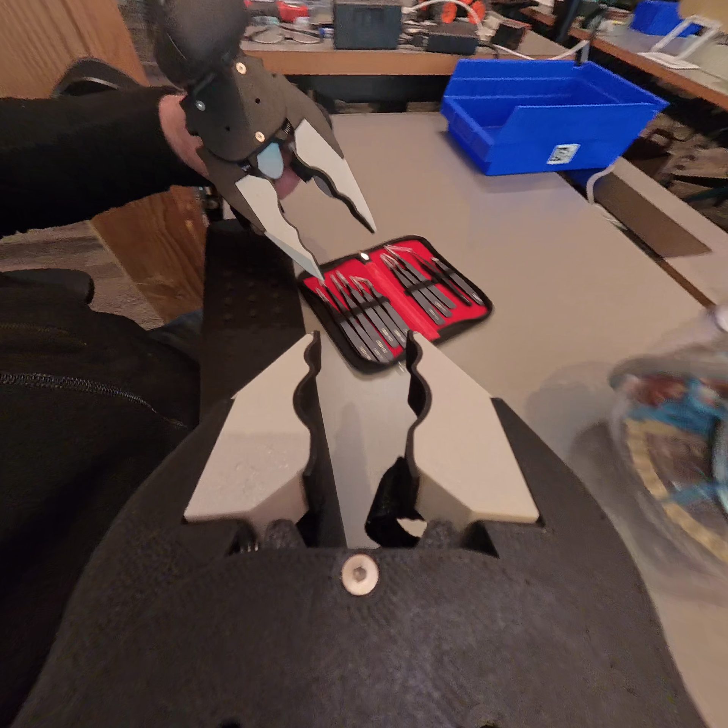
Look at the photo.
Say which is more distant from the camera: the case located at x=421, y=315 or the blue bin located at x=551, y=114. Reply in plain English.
Checking the case located at x=421, y=315 against the blue bin located at x=551, y=114, the farther from the camera turns out to be the blue bin.
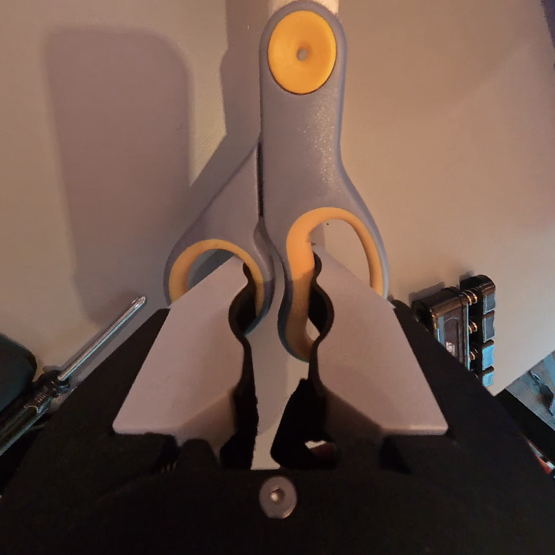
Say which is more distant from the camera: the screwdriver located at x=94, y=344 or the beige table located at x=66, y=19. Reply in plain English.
Checking the screwdriver located at x=94, y=344 against the beige table located at x=66, y=19, the farther from the camera turns out to be the screwdriver.
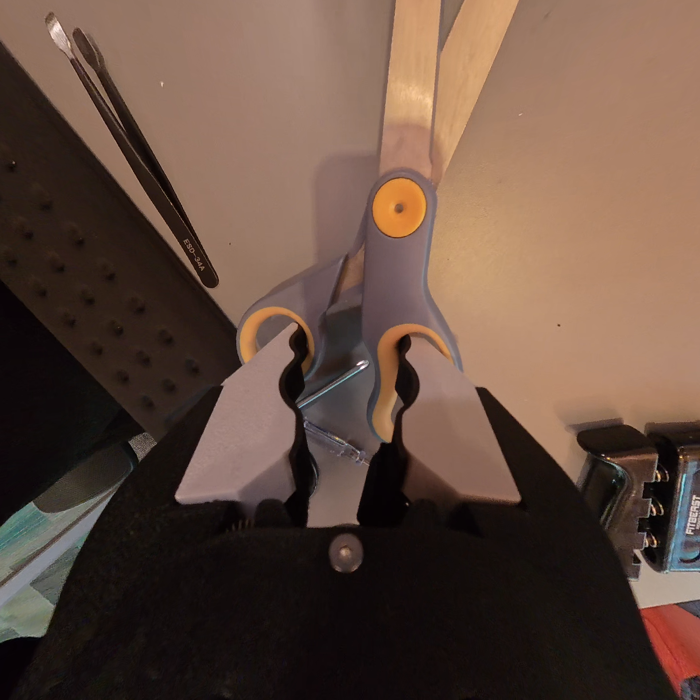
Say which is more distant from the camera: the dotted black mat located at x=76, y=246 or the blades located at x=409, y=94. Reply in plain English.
Checking the dotted black mat located at x=76, y=246 against the blades located at x=409, y=94, the farther from the camera turns out to be the dotted black mat.
